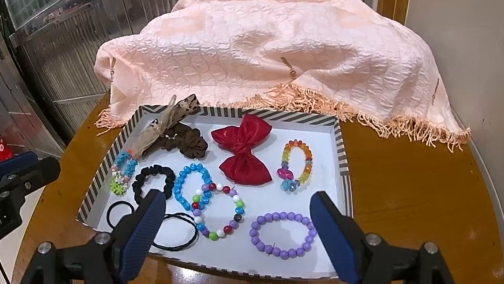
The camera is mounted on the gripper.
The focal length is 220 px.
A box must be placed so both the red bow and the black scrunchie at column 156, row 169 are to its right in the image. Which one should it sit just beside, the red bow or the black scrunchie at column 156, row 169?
the black scrunchie
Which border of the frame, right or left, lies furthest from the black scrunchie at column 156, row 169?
right
